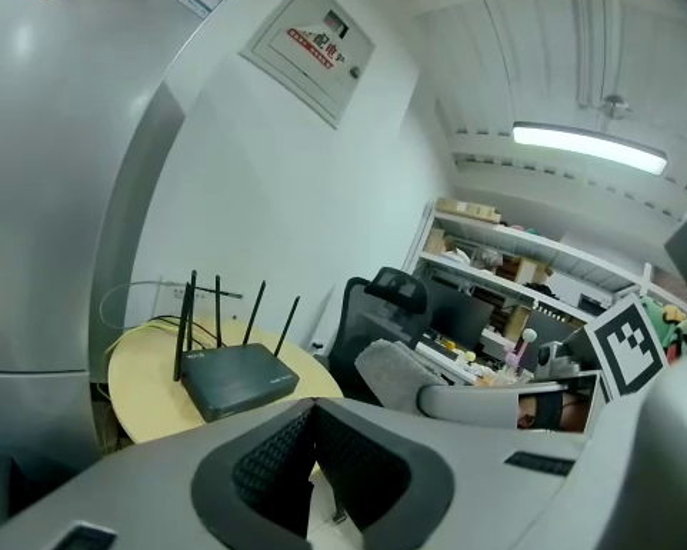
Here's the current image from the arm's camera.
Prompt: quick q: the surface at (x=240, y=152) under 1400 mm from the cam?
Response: Yes.

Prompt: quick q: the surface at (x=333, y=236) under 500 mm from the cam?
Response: No.

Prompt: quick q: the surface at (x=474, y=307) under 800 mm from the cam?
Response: No.

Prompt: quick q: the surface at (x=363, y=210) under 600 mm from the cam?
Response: No.

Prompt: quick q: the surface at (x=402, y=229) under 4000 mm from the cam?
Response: Yes.

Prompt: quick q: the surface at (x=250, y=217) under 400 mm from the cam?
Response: No.

